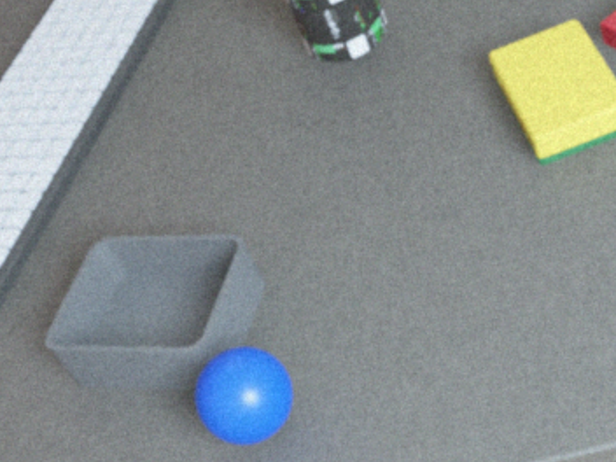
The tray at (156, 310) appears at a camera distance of 83 centimetres.
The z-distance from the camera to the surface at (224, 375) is 70 centimetres.
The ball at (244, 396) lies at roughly 69 centimetres from the camera.
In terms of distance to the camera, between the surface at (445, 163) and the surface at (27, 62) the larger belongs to the surface at (27, 62).
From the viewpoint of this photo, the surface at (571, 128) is 79 centimetres away.
